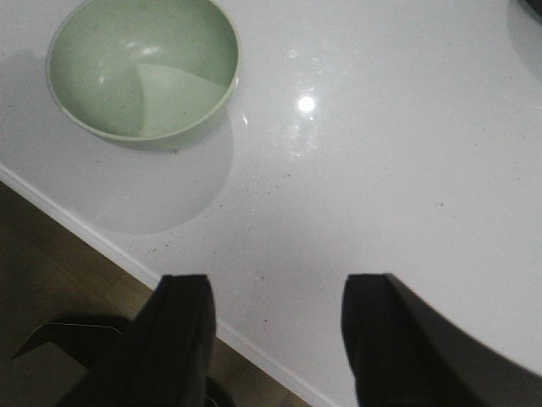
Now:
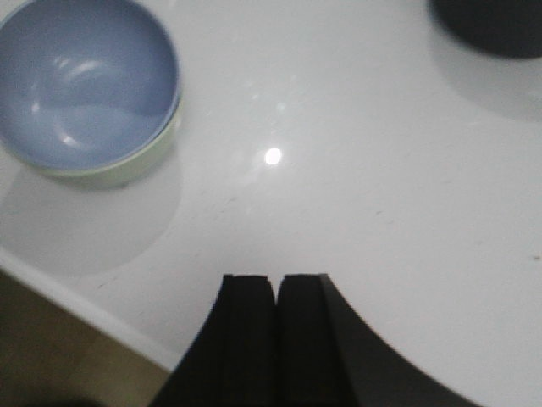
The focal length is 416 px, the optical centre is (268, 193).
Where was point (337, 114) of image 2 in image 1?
[401, 88]
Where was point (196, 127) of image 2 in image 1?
[251, 93]
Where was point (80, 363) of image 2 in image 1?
[113, 294]
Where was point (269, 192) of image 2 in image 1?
[323, 169]
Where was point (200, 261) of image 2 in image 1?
[249, 235]
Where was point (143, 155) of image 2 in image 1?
[200, 125]
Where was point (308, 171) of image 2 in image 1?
[365, 150]
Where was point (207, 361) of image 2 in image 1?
on the gripper
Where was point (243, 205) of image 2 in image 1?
[295, 181]
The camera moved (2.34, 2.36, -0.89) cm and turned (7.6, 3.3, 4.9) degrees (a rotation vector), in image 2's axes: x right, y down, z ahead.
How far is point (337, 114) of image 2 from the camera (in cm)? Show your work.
Match in image 1: (401, 88)
Lens distortion: small
Without the rotation = (401, 88) rotated by (-7.6, -3.3, -4.9) degrees = (365, 137)
Shift in x = 365 - 337 = 28 px
Pixels from centre = 365 - 268 = 97 px
Depth = (focal length · move right - pixels from centre · move ahead) / shift = (416 · 2.34 - 97 · (-0.89)) / 28 = (973.44 - (-86.33)) / 28 = 1059.77 / 28 = 37.8 cm
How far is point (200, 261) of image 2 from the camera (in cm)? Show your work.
Match in image 1: (249, 235)
Lens distortion: small
Without the rotation = (249, 235) rotated by (-7.6, -3.3, -4.9) degrees = (230, 295)
Shift in y = 295 - 261 = 34 px
Pixels from centre = 295 - 193 = 102 px
Depth = (focal length · move down - pixels from centre · move ahead) / shift = (416 · 2.36 - 102 · (-0.89)) / 34 = (981.76 - (-90.78)) / 34 = 1072.54 / 34 = 31.5 cm
